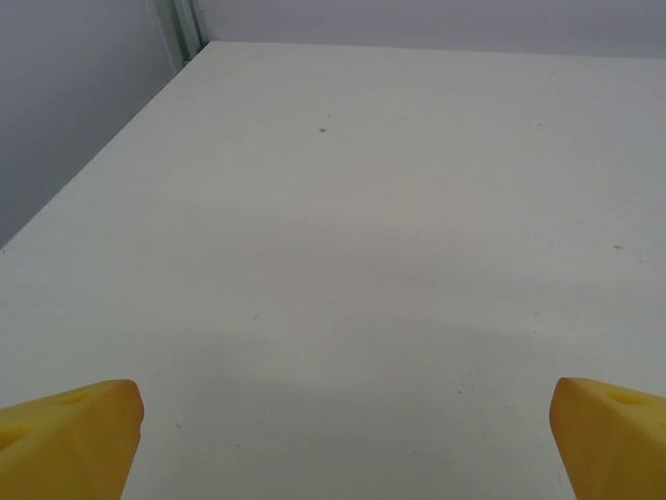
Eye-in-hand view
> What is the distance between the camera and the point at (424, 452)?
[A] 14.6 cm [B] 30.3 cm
A
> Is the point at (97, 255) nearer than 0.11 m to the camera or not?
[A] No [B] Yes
A
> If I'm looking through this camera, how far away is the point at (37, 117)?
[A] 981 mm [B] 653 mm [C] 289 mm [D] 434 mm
C
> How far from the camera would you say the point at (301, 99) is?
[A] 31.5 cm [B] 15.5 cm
A
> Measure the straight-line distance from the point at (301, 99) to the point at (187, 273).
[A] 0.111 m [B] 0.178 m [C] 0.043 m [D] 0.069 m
B
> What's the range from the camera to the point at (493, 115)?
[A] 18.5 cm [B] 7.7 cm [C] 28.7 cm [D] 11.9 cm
C
